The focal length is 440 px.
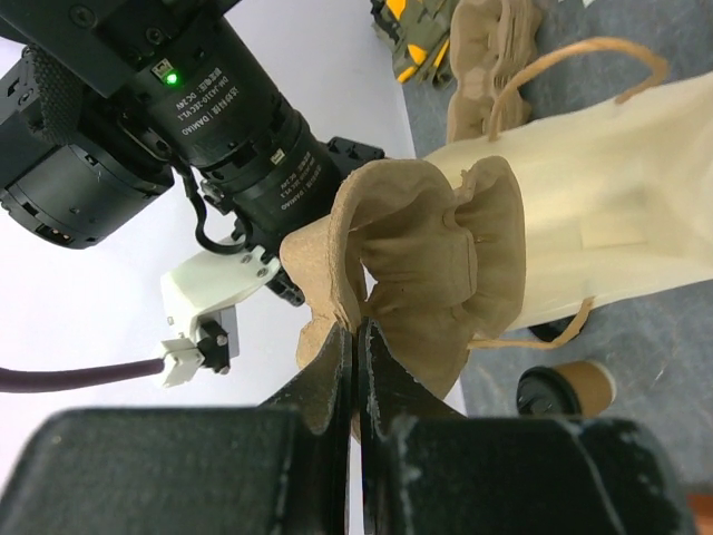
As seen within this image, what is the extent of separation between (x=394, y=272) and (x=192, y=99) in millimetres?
112

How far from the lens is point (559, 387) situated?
19.68 inches

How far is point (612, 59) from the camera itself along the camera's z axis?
478 mm

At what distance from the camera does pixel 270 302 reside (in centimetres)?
72.2

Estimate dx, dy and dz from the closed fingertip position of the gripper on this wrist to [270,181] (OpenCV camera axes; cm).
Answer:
(-4.3, -6.1, 6.2)

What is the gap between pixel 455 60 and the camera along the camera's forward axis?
586 mm

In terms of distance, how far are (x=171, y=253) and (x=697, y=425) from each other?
707mm

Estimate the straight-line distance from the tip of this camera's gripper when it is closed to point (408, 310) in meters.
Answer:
0.06

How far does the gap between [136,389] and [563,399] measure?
57.7cm

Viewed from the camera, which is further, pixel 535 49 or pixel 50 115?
pixel 535 49

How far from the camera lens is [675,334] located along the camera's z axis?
0.47 m

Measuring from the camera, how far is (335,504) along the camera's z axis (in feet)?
0.21

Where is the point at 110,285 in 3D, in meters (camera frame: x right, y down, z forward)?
(-0.363, 0.024, 0.624)

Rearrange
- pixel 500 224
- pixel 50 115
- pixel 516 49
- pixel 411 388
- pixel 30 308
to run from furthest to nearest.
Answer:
pixel 30 308 → pixel 516 49 → pixel 500 224 → pixel 50 115 → pixel 411 388

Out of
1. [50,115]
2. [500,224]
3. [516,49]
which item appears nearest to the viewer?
[50,115]

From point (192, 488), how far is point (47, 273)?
27.69 inches

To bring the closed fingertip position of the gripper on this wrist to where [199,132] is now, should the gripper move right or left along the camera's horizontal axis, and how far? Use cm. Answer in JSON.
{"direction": "left", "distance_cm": 6.8}

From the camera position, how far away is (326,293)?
0.14 meters

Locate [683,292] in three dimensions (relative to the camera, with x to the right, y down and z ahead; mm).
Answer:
(335, 24, 451)

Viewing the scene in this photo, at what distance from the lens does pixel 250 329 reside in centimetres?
70.5

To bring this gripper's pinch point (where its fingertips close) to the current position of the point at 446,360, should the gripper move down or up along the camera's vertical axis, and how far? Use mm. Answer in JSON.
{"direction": "down", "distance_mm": 23}

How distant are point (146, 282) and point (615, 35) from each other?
2.225ft

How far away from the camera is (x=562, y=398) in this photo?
49.5 cm

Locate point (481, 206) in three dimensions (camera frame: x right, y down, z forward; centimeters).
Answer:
(6.4, -3.4, 23.6)

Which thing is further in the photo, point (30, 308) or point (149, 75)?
point (30, 308)

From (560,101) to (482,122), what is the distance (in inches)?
4.19

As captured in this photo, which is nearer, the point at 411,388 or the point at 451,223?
the point at 411,388
